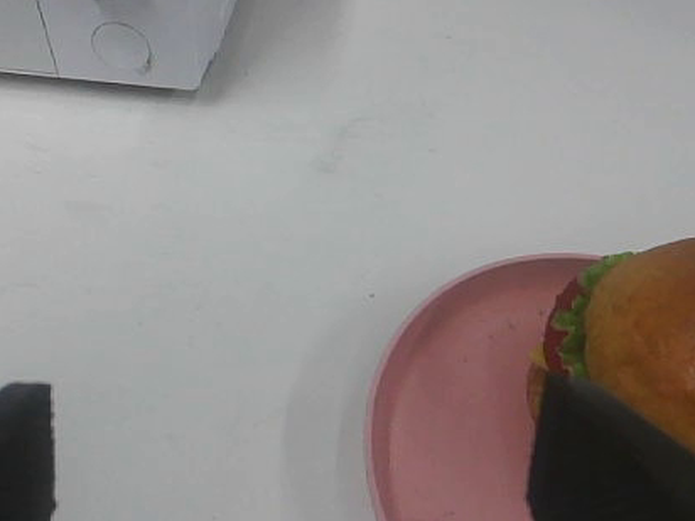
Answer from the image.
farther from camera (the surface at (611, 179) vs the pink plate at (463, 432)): The surface at (611, 179).
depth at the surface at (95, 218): 47.5cm.
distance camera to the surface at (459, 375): 40.9cm.
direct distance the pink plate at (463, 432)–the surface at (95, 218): 23.7cm.
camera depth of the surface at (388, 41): 58.7cm.
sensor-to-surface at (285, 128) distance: 52.7cm.
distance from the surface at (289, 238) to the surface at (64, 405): 14.9cm.
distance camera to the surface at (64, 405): 40.0cm.
